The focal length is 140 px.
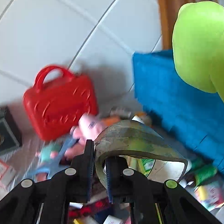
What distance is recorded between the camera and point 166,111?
1.455 feet

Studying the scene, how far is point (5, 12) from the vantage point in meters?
0.349

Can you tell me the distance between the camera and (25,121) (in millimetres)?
616

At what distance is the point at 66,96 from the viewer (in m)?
0.507

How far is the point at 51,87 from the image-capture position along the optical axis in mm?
482

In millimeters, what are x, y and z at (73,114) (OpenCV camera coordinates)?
(-153, 8, 551)

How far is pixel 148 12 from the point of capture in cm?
72.5

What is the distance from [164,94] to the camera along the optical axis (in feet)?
1.401

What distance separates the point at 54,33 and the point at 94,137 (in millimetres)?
487

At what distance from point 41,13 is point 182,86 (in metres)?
0.620

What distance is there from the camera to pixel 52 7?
45.8 centimetres

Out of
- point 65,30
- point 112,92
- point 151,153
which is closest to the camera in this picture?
point 151,153

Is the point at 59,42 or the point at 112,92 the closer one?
the point at 59,42

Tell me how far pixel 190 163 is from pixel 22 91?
0.737m

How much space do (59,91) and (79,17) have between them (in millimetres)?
379

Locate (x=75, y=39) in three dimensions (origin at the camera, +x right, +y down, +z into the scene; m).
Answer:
(-0.168, -0.345, 0.588)

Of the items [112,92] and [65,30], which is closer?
[65,30]

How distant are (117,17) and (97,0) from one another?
14.7 cm

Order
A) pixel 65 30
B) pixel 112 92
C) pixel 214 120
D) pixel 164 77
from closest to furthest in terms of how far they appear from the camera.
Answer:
pixel 214 120 < pixel 164 77 < pixel 65 30 < pixel 112 92

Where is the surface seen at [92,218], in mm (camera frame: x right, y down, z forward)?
(-40, 271, 278)

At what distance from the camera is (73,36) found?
57.5 centimetres

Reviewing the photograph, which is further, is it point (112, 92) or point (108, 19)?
point (112, 92)

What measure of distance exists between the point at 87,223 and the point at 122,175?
31.0cm
